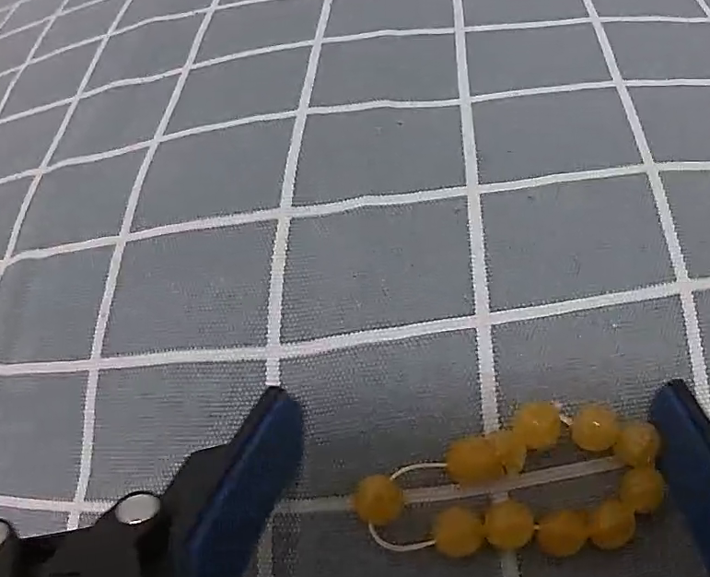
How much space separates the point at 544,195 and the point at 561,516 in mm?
80

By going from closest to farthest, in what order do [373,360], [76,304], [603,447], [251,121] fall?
[603,447] → [373,360] → [76,304] → [251,121]

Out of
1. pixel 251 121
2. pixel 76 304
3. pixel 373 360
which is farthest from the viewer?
pixel 251 121

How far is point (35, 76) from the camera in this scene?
21.2 centimetres

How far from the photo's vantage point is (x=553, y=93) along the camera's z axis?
0.514 ft

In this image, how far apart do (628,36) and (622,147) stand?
0.191 ft

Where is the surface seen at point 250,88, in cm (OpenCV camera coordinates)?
(-3.7, -6.5, 17.8)

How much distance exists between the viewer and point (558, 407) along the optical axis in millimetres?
111

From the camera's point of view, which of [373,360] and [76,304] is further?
[76,304]

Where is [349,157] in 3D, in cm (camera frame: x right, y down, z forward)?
(-0.2, -3.6, 15.5)

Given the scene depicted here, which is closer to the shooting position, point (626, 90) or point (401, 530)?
point (401, 530)

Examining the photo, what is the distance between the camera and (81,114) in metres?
0.189

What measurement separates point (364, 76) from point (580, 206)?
82 mm

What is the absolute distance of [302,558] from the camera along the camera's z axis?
10.6 cm

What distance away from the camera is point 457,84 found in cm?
16.5

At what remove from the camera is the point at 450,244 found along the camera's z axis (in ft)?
0.445

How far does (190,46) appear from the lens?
0.198 m

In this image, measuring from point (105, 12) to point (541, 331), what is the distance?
0.239 metres

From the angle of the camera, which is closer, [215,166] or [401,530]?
[401,530]

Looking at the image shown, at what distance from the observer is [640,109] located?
5.86 inches

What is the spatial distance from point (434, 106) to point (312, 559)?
126 millimetres

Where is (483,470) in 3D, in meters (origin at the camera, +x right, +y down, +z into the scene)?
(0.024, 0.036, 0.105)

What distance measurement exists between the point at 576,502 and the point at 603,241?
0.064m
